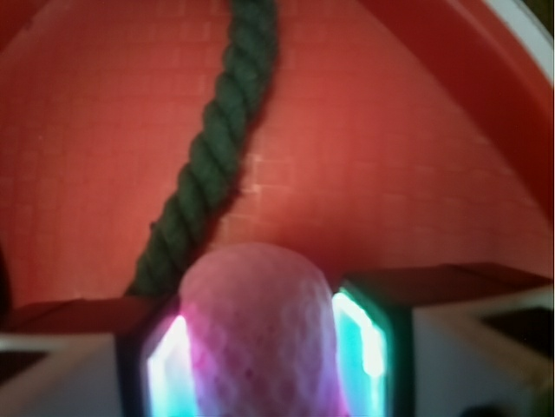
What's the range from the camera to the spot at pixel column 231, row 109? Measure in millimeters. Close to 77 millimeters.
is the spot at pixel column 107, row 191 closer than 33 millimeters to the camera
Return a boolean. false
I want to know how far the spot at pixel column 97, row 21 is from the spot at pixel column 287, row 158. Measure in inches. Roughly 3.0 inches in a straight line.
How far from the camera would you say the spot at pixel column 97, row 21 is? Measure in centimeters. Close to 8.4 centimeters.
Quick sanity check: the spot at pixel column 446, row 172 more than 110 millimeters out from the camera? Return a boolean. false
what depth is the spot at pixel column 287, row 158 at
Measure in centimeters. It's 7.8 centimeters away.
